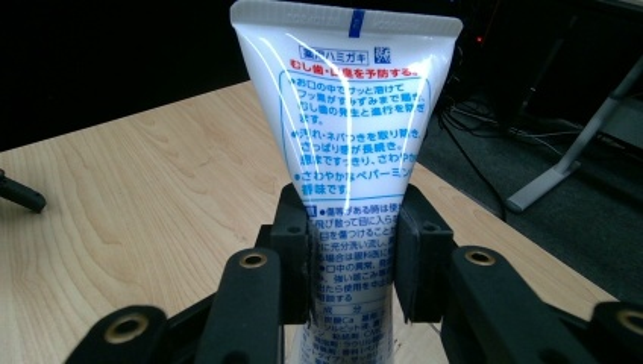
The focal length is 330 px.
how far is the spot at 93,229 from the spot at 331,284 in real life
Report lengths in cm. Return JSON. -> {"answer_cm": 33}
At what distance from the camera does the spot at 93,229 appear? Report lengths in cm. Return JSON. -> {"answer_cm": 33}
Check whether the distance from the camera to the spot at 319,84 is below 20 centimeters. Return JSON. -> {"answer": true}
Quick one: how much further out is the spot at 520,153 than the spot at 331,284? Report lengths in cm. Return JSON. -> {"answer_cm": 155}
